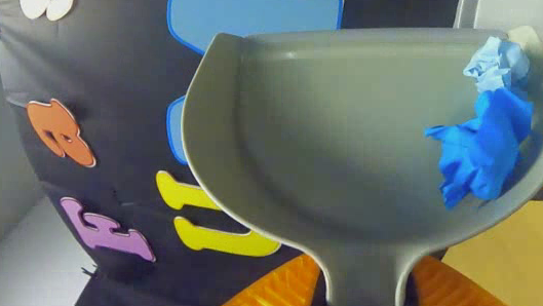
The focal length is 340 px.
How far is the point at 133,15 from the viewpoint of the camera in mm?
504

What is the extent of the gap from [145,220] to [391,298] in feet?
2.585

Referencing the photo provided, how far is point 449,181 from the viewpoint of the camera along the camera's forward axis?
0.141 m

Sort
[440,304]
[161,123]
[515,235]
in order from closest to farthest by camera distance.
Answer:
[440,304] → [515,235] → [161,123]

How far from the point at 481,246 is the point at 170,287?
2.893 feet

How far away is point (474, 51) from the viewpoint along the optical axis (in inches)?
6.13

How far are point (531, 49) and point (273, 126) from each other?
0.518ft

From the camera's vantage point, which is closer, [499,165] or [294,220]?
[499,165]

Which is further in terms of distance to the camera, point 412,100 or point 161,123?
point 161,123

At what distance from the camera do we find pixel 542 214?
0.324 meters

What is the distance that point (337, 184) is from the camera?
0.556 feet

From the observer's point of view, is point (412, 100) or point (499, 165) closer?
point (499, 165)

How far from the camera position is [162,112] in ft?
1.964

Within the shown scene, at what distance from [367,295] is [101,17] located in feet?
2.120

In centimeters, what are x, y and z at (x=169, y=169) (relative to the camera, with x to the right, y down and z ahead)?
(-21.8, 4.5, 67.6)

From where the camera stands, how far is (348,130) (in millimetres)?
176

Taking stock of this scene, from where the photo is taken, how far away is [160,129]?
0.622 meters

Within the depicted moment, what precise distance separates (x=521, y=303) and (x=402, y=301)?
41.6cm

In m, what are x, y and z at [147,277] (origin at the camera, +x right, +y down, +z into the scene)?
(-0.426, 0.457, 0.943)

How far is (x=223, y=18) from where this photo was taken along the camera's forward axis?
18.69 inches

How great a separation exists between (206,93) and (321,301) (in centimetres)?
13.9

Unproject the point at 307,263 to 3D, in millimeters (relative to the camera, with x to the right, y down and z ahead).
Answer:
(13, 54, 135)

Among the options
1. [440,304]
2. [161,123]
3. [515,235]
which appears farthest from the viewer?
[161,123]
